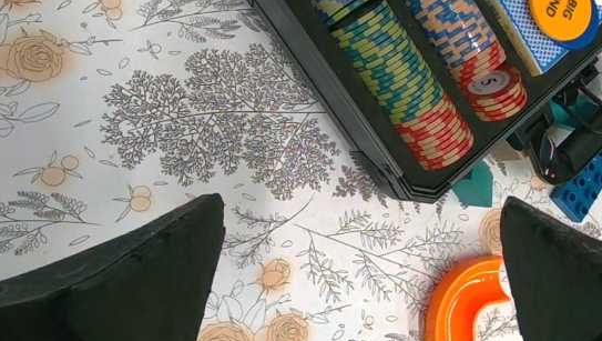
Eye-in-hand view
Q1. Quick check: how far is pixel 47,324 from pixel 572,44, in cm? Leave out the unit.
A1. 32.8

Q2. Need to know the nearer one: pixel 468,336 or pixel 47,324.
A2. pixel 47,324

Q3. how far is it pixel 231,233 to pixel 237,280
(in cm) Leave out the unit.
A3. 2.9

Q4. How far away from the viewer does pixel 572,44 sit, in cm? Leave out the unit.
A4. 29.5

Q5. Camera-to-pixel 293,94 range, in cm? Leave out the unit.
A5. 31.8

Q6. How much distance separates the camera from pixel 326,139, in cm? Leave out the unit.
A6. 32.2

